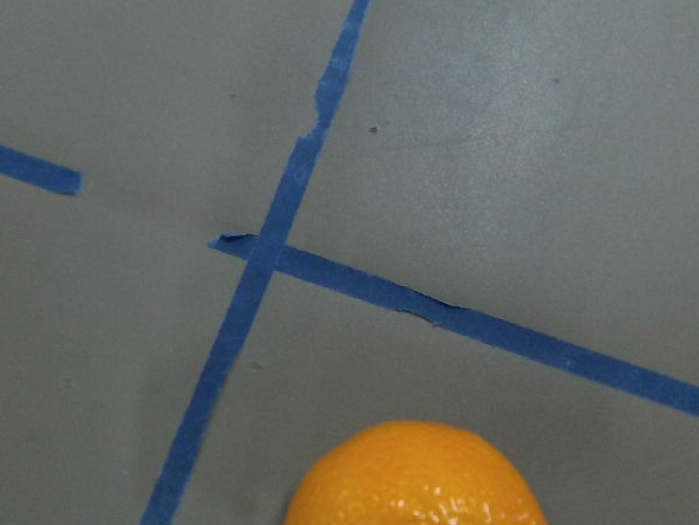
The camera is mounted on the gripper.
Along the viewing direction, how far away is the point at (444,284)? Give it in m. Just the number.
0.192

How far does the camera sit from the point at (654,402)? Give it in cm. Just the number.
18.6

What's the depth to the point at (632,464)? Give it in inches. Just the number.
7.1

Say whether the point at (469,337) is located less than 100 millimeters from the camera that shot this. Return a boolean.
False

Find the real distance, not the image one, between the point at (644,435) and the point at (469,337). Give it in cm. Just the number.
6.7

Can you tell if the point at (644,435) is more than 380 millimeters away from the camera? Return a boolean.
False

